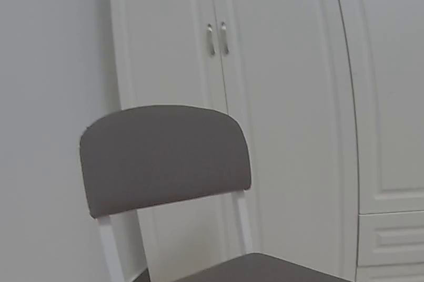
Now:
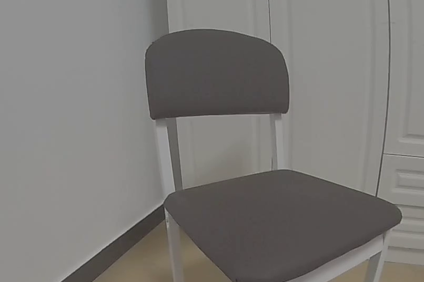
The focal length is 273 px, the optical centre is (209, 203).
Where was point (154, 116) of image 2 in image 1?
[95, 215]
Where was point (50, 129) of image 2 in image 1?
out of view
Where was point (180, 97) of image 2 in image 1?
[123, 190]
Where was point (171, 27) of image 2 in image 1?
[121, 100]
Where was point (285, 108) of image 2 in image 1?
[247, 185]
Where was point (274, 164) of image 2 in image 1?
[242, 246]
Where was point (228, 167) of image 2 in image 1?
[194, 245]
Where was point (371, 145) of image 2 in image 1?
[345, 207]
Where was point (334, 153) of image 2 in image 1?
[307, 220]
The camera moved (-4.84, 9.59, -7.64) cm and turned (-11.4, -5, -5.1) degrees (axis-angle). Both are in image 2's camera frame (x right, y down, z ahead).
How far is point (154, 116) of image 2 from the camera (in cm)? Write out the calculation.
Same point in image 1: (95, 215)
Lens distortion: too large to triangulate
Depth by eye ≈ 57.6 cm
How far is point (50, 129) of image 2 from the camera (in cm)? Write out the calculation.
Same point in image 1: out of view, so can't triangulate
Depth by eye ≈ 77.9 cm
